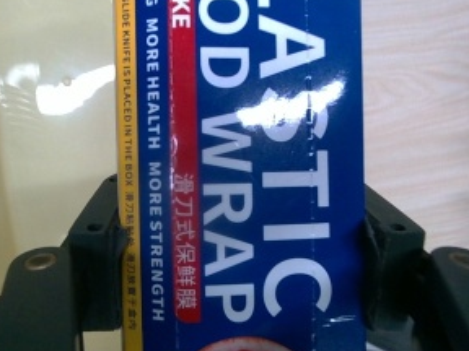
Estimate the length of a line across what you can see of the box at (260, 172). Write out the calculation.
Physical size ≈ 5.5 cm
Edge pixels: (119, 175), (362, 170)
Apparent size = √((362 − 119)² + (175 − 170)²) = 243 px
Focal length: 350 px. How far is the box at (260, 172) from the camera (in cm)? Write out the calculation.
Distance = focal length × physical size ÷ apparent size = 350 × 5.5 ÷ 243 = 7.9 cm
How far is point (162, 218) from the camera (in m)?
0.078
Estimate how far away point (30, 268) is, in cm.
6.6
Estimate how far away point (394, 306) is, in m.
0.076
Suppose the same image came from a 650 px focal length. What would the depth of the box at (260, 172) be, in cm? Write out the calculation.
Distance = focal length × physical size ÷ apparent size = 650 × 5.5 ÷ 243 = 14.7 cm
